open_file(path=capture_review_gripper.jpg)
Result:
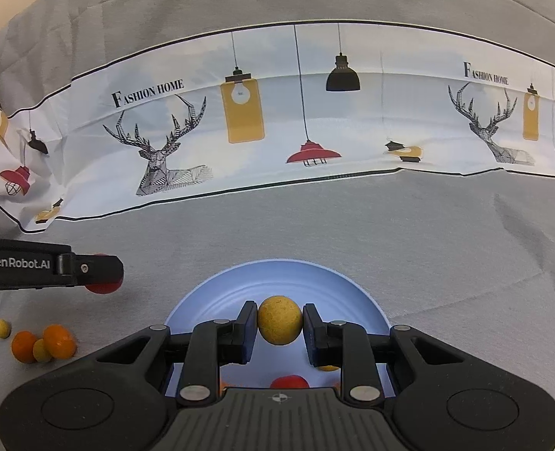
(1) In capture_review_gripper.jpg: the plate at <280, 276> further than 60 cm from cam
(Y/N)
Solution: N
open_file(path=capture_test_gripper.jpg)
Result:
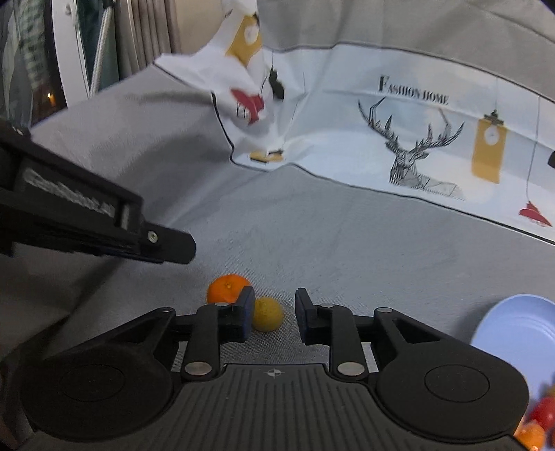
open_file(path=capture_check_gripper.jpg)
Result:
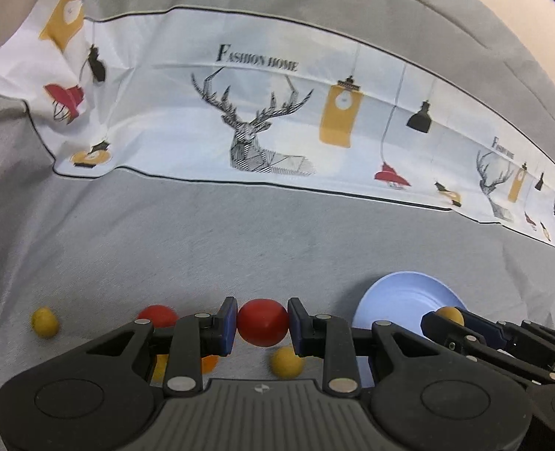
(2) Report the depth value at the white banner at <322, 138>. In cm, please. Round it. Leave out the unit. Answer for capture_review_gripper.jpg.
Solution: 45
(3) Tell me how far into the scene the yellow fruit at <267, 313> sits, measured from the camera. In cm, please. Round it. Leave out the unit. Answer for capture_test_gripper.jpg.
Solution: 19
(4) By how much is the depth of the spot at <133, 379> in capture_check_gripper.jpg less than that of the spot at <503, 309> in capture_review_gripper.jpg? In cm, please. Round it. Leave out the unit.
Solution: 17
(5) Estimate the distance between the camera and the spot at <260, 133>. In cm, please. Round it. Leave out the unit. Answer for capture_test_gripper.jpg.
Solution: 44
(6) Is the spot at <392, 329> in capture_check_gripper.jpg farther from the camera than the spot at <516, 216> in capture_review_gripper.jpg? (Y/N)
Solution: N
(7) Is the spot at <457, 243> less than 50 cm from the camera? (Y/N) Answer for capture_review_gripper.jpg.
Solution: Y
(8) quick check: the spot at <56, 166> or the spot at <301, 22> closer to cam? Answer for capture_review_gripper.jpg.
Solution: spot at <301, 22>
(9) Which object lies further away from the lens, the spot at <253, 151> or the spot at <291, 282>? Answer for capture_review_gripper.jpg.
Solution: spot at <253, 151>
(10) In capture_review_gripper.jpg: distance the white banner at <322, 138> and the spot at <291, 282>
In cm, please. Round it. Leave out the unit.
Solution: 28
